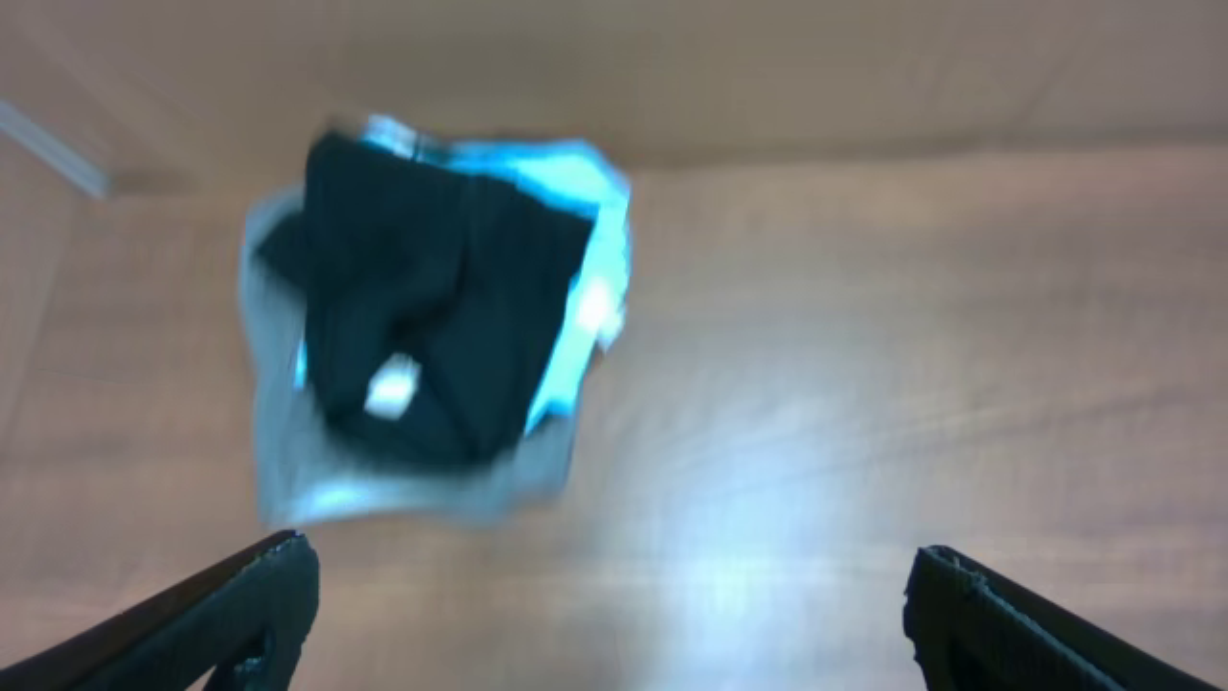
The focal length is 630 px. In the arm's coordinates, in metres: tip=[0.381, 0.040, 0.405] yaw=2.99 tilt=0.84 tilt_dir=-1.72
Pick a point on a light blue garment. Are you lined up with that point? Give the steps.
Light blue garment: at (561, 171)
Spot straight below the gripper: (609, 594)
Gap right in the image ≈ -0.041 m
Gap up in the image ≈ 0.296 m
Image right, in the arm's axes = (cos(yaw), sin(yaw)) = (cos(2.99), sin(2.99)) = (-0.989, 0.151)
Image up, in the arm's axes = (-sin(yaw), cos(yaw)) = (-0.151, -0.989)
Move = gap right × image right + gap up × image up = -0.041 × (-0.989, 0.151) + 0.296 × (-0.151, -0.989) = (-0.004, -0.299) m
New position = tip + move = (0.381, 0.040) + (-0.004, -0.299) = (0.377, -0.259) m
Distance to move = √((-0.004)² + (-0.299)²) = 0.299 m
Lined up (within 0.02 m)? 0.299 ≥ 0.02, so no
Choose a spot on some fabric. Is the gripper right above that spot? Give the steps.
Fabric: at (321, 480)
Spot straight below the gripper: (609, 594)
Gap right in the image ≈ -0.204 m
Gap up in the image ≈ 0.071 m
Image right, in the arm's axes = (cos(yaw), sin(yaw)) = (cos(2.99), sin(2.99)) = (-0.989, 0.151)
Image up, in the arm's axes = (-sin(yaw), cos(yaw)) = (-0.151, -0.989)
Move = gap right × image right + gap up × image up = -0.204 × (-0.989, 0.151) + 0.071 × (-0.151, -0.989) = (0.191, -0.101) m
New position = tip + move = (0.381, 0.040) + (0.191, -0.101) = (0.572, -0.061) m
Distance to move = √(0.191² + (-0.101)²) = 0.216 m
Lined up (within 0.02 m)? 0.216 ≥ 0.02, so no
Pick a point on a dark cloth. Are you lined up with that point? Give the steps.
Dark cloth: at (428, 260)
Spot straight below the gripper: (609, 594)
Gap right in the image ≈ -0.116 m
Gap up in the image ≈ 0.192 m
Image right, in the arm's axes = (cos(yaw), sin(yaw)) = (cos(2.99), sin(2.99)) = (-0.989, 0.151)
Image up, in the arm's axes = (-sin(yaw), cos(yaw)) = (-0.151, -0.989)
Move = gap right × image right + gap up × image up = -0.116 × (-0.989, 0.151) + 0.192 × (-0.151, -0.989) = (0.086, -0.207) m
New position = tip + move = (0.381, 0.040) + (0.086, -0.207) = (0.467, -0.167) m
Distance to move = √(0.086² + (-0.207)²) = 0.224 m
Lined up (within 0.02 m)? 0.224 ≥ 0.02, so no
